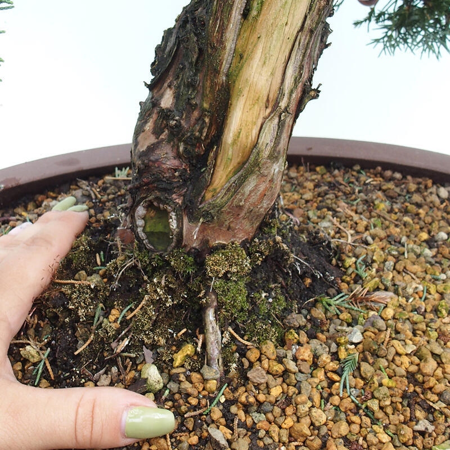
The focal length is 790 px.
Q1. Tell me how far it is between the twig at <72, 282> and the exposed root at <212, 333>.
A1. 52 millimetres

Q2. What depth does the camera see the exposed root at <212, 333> at?
A2. 260 millimetres

Q3. need distance the point at <186, 55> to the point at <196, 379>
A3. 103 millimetres

